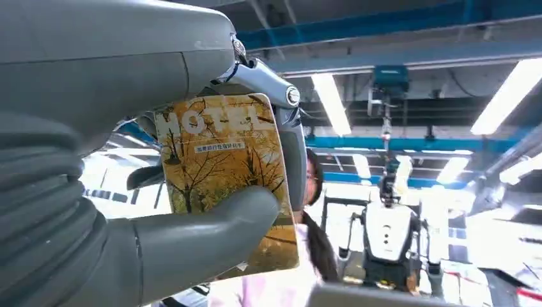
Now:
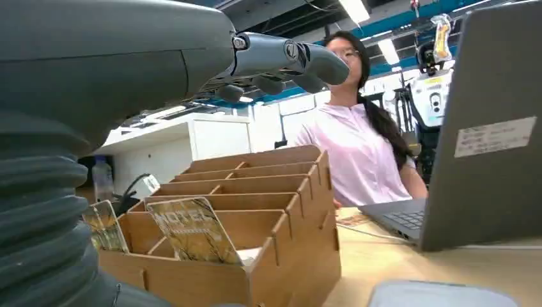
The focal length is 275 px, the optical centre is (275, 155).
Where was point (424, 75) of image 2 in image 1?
[381, 205]
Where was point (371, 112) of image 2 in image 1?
[311, 237]
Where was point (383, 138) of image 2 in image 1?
[314, 270]
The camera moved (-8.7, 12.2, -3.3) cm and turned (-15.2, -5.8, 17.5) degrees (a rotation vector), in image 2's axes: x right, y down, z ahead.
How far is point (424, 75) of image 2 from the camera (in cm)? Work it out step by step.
Same point in image 1: (381, 205)
Lens distortion: small
Corrected for the turn = (381, 205) rotated by (15.2, 5.8, -17.5) degrees = (414, 93)
Parallax in y = 93 - 75 = 18 px
Pixels from centre = 93 - 155 = -62 px
Depth = (focal length * move down - pixels from centre * move ahead) / parallax = (275 * 12.2 - (-62) * (-3.3)) / 18 = (3355 - 204.6) / 18 = 3150.4 / 18 = 175.0 cm
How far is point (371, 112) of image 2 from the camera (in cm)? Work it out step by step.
Same point in image 1: (311, 237)
Lens distortion: small
Corrected for the turn = (311, 237) rotated by (15.2, 5.8, -17.5) degrees = (350, 145)
Parallax in y = 145 - 112 = 33 px
Pixels from centre = 145 - 155 = -10 px
Depth = (focal length * move down - pixels from centre * move ahead) / parallax = (275 * 12.2 - (-10) * (-3.3)) / 33 = (3355 - 33) / 33 = 3322 / 33 = 100.7 cm
